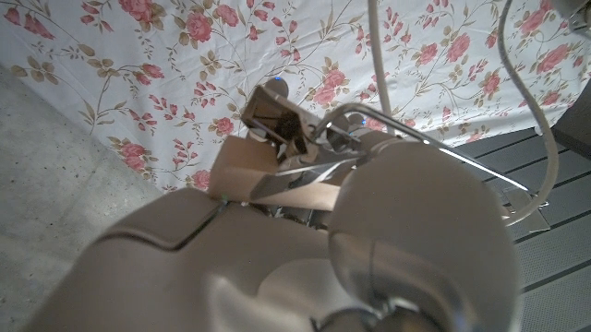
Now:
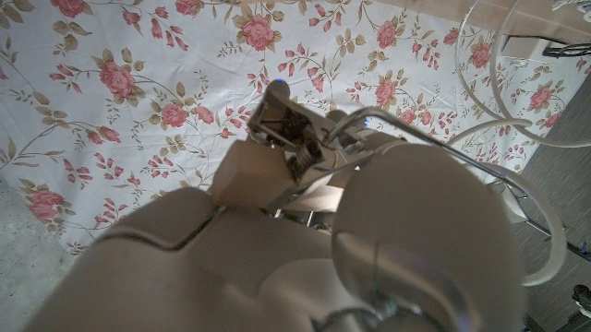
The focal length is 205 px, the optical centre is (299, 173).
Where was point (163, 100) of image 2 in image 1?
[184, 12]
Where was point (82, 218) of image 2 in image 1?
[164, 162]
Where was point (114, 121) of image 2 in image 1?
[150, 54]
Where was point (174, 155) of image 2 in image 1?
[214, 76]
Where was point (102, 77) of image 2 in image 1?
[121, 3]
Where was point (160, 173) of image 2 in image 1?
[208, 101]
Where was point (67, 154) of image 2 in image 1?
[129, 103]
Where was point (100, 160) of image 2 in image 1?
[155, 101]
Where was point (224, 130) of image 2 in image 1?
[252, 29]
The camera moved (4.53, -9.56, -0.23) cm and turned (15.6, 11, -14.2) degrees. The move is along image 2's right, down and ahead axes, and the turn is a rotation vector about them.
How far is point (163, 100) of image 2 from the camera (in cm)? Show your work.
Match in image 1: (184, 12)
Lens distortion: small, but non-square pixels can throw off triangulation
Depth ~ 43.5 cm
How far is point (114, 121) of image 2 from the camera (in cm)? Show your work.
Match in image 1: (150, 54)
Lens distortion: small, but non-square pixels can throw off triangulation
Depth ~ 43.5 cm
